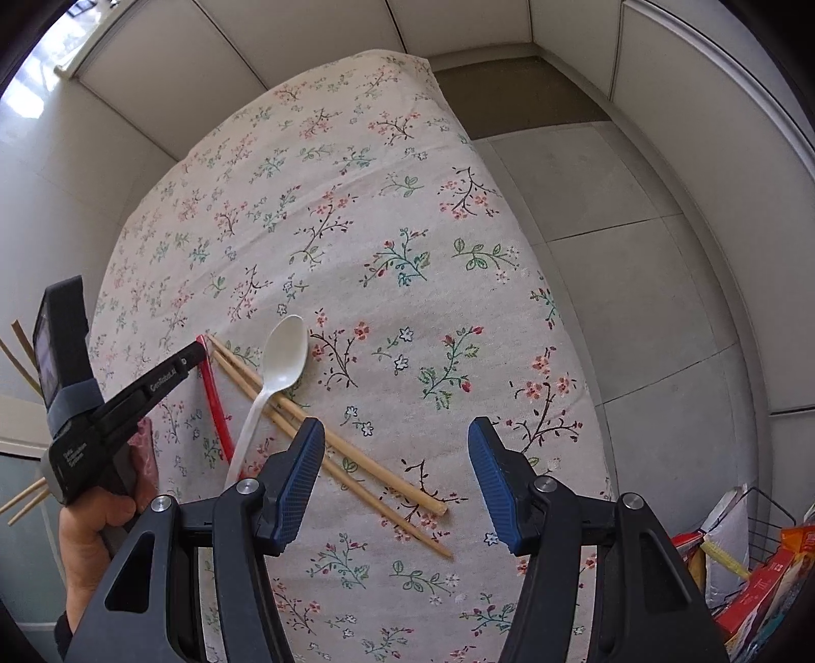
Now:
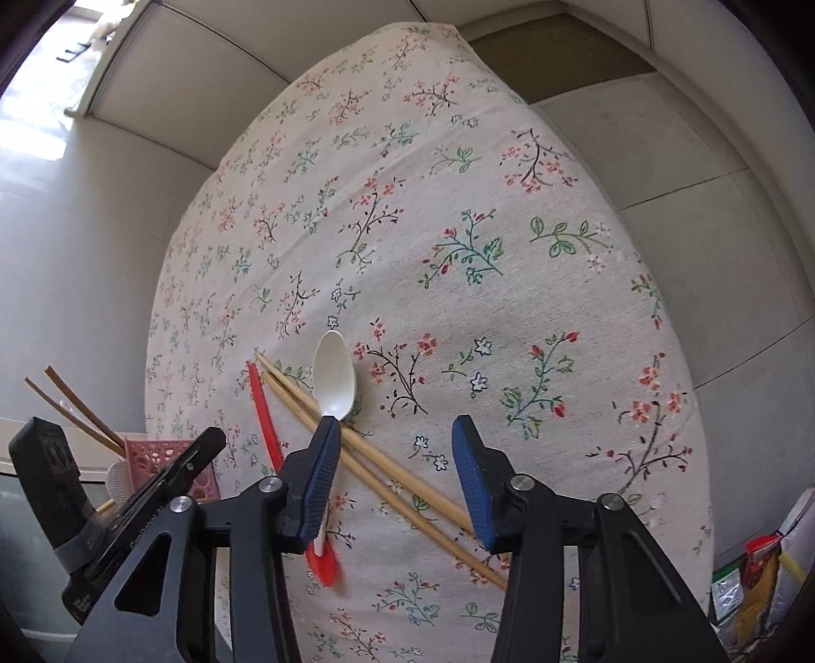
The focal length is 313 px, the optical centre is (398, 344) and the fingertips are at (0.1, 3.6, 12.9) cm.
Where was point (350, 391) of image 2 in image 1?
[297, 370]
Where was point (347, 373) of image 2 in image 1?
[298, 355]
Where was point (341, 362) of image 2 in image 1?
[294, 345]
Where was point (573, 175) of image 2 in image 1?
[496, 208]
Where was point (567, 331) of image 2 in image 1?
[474, 325]
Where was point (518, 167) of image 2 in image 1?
[452, 197]
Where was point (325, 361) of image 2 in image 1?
[277, 343]
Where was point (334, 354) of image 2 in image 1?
[288, 338]
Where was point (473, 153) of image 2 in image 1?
[418, 182]
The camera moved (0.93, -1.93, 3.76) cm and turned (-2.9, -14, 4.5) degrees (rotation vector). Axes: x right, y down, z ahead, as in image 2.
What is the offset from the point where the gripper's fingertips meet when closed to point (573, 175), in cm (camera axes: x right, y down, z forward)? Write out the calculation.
In image 1: (496, 208)
Lens distortion: too large to triangulate
Depth ≈ 13.6 cm
Right of the camera ≈ 9.8 cm
Down from the camera ≈ -9.4 cm
From the fingertips = (right, down, depth) − fingertips = (9.8, -9.4, 13.6) − (0.1, 3.6, 12.9) = (9.7, -13.0, 0.7) cm
Is that point where the fingertips would close? no
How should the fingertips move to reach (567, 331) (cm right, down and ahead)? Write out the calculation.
In image 1: (474, 325)
Lens distortion: large, but it has little effect on this depth
With the camera's turn undone = (474, 325) rotated by (2.9, 14, -4.5) degrees = (560, 297)
Disparity in y = 297 − 331 = -34 px
Pixels from centre = 297 − 344 = -47 px
Depth = (focal length × move down − pixels from centre × move ahead) ÷ disparity = (313 × (-1.93) − (-47) × 3.76) ÷ (-34) = (-604.09 − (-176.72)) ÷ (-34) = -427.37 ÷ (-34) = 12.6 cm
Right of the camera ≈ 7.6 cm
Down from the camera ≈ -0.6 cm
From the fingertips = (right, down, depth) − fingertips = (7.6, -0.6, 12.6) − (0.1, 3.6, 12.9) = (7.5, -4.2, -0.3) cm
Is that point where the fingertips would close? no
